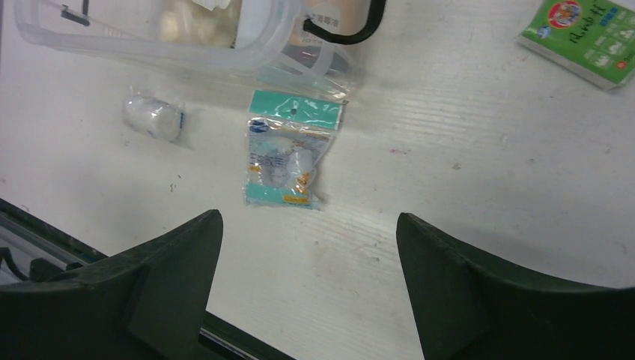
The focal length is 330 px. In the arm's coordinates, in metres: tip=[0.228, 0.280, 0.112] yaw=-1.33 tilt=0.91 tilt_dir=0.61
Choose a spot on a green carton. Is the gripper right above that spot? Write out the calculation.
Green carton: at (578, 33)
Where the gripper would land: (370, 197)
Offset right in the picture ≈ 0.121 m
Offset up in the picture ≈ 0.096 m
Picture right, in the arm's axes = (cos(yaw), sin(yaw)) = (cos(-1.33), sin(-1.33)) = (0.238, -0.971)
Picture up, in the arm's axes = (-sin(yaw), cos(yaw)) = (0.971, 0.238)
Move = offset right × picture right + offset up × picture up = 0.121 × (0.238, -0.971) + 0.096 × (0.971, 0.238) = (0.122, -0.095) m
New position = tip + move = (0.228, 0.280) + (0.122, -0.095) = (0.350, 0.185) m
Length of the move = √(0.122² + (-0.095)²) = 0.155 m
Lined up (within 0.02 m)? 0.155 ≥ 0.02, so no
